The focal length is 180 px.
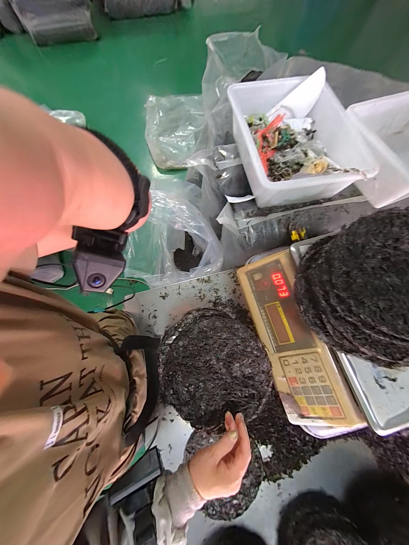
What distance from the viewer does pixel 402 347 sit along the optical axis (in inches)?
9.87

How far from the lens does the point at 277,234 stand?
1.624ft

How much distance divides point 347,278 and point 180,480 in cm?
36.8

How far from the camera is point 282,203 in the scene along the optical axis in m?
0.49

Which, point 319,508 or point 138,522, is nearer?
point 138,522

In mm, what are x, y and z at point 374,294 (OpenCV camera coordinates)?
(236, 31, 248)

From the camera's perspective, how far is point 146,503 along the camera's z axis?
23.4 centimetres

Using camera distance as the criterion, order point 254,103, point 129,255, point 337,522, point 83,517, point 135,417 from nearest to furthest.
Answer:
1. point 83,517
2. point 135,417
3. point 337,522
4. point 254,103
5. point 129,255

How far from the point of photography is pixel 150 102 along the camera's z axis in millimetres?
1539

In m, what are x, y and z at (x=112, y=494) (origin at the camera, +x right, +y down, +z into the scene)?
(-0.120, 0.292, 0.236)

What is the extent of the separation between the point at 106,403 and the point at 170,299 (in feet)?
1.25

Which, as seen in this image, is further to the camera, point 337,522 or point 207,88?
point 207,88

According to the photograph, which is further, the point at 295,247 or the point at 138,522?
the point at 295,247

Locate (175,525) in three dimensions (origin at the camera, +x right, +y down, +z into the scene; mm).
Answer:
(-37, 317, 224)

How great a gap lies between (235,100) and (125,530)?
2.872 ft

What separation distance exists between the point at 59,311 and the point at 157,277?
19.20 inches

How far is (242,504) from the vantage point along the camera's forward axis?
431 millimetres

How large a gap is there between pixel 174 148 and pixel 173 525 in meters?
1.91

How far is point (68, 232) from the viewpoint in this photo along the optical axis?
174mm

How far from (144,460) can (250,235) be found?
48.4 centimetres

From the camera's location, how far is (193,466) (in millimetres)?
251

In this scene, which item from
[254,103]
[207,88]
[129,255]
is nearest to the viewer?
[254,103]

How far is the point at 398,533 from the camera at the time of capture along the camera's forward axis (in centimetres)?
35.7
